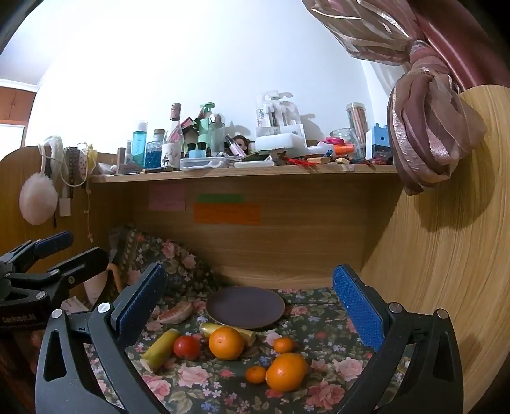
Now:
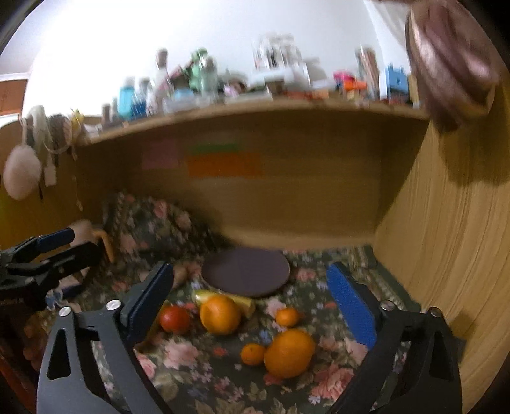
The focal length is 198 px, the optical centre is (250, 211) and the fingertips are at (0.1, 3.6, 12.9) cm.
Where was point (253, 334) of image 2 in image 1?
[254, 359]
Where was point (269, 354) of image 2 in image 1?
[269, 372]
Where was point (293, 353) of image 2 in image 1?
[289, 370]
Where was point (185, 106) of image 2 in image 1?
[198, 164]
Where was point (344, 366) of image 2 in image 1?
[333, 383]
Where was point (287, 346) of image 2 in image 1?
[284, 364]
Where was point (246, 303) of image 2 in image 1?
[247, 333]
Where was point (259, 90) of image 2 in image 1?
[263, 156]
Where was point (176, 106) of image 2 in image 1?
[190, 162]
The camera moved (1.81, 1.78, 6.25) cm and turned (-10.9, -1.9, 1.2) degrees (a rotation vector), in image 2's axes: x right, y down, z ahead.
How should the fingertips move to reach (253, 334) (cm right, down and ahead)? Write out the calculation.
Match in image 1: (254, 359)
Lens distortion: too large to triangulate
Depth by eye: about 25.7 cm
Right of the camera: about 0.5 cm
Down from the camera: about 18.7 cm
Offset = (right, down, depth) - fingertips = (0.5, 18.7, 25.7) - (0.1, 3.6, 12.9) = (0.4, 15.1, 12.8) cm
Would the fingertips close on that exact spot? no
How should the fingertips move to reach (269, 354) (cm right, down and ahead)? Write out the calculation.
Match in image 1: (269, 372)
Lens distortion: too large to triangulate
Depth by eye: about 17.8 cm
Right of the camera: about 2.2 cm
Down from the camera: about 16.2 cm
Offset = (right, down, depth) - fingertips = (2.2, 16.2, 17.8) - (0.1, 3.6, 12.9) = (2.1, 12.6, 4.9) cm
Would the fingertips close on that exact spot? no
